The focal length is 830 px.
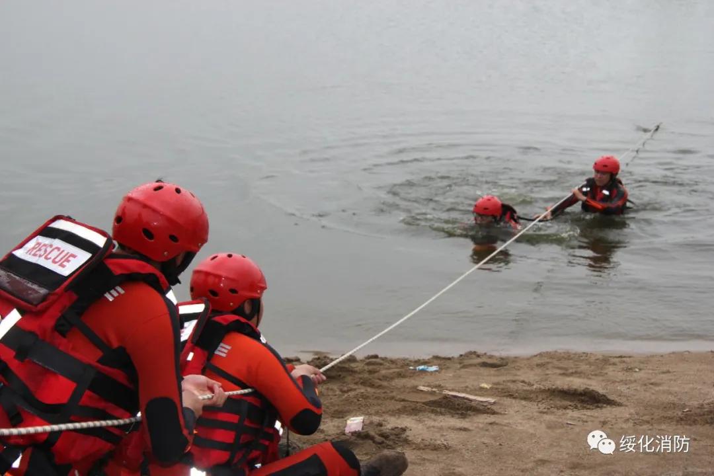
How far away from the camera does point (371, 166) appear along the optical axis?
18.1 m

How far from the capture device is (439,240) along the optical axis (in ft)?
43.5

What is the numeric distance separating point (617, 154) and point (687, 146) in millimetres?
2126

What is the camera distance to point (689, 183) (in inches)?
668

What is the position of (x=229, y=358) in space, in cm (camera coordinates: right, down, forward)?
(-62, 58, 402)

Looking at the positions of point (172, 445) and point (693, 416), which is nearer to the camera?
point (172, 445)

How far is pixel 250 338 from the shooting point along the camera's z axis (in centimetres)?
412

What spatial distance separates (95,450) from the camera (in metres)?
3.24

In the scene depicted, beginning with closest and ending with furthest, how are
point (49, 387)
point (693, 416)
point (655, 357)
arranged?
point (49, 387)
point (693, 416)
point (655, 357)

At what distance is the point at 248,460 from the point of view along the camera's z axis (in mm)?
4145

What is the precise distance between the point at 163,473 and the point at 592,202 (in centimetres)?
1158

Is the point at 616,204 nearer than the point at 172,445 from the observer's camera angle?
No

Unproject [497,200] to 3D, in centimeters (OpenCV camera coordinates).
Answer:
(226, -60, 1334)

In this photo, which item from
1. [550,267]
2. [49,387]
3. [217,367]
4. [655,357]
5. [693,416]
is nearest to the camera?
[49,387]

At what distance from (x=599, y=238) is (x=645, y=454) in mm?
8600

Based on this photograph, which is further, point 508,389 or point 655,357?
point 655,357

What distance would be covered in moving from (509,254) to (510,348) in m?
3.90

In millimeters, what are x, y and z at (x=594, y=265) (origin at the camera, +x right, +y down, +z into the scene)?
(3476, 401, 12156)

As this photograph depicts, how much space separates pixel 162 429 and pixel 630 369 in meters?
5.34

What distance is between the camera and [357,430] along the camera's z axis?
5.72 meters

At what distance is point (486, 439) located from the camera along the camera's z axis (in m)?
5.64

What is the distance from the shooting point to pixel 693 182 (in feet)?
55.8

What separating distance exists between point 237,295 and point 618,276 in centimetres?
840
